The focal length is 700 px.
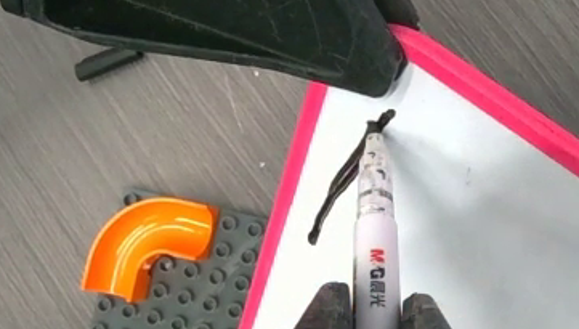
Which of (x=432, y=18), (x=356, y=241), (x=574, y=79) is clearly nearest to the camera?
(x=356, y=241)

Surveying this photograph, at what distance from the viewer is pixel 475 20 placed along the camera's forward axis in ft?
1.311

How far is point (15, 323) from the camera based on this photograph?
0.455 metres

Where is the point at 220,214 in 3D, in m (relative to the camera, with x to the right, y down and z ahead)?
(-0.039, 0.030, 0.416)

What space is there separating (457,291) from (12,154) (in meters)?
0.362

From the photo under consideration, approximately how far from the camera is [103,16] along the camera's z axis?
16.8 centimetres

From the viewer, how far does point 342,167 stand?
7.79 inches

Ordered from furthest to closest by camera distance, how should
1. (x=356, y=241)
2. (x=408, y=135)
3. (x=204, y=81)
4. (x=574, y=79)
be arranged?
1. (x=204, y=81)
2. (x=574, y=79)
3. (x=408, y=135)
4. (x=356, y=241)

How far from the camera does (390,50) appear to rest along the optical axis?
163 millimetres

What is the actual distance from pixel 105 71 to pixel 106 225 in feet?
0.339

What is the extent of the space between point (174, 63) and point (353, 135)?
0.277m

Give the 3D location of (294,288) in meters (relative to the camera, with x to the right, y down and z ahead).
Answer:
(0.002, 0.044, 0.244)

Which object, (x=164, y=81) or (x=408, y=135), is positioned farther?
(x=164, y=81)

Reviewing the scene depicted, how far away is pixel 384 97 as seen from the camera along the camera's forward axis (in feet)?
0.581

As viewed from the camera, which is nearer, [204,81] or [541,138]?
[541,138]

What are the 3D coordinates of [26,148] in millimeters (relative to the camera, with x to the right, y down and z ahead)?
(-163, -9, 470)

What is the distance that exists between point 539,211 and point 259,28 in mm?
79

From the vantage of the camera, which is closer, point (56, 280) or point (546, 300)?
point (546, 300)

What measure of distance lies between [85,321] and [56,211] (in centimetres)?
7.2

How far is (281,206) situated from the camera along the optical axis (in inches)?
9.00

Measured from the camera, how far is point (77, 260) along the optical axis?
1.471 feet

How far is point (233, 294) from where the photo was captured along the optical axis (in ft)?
1.336

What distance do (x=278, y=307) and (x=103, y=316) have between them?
0.669ft
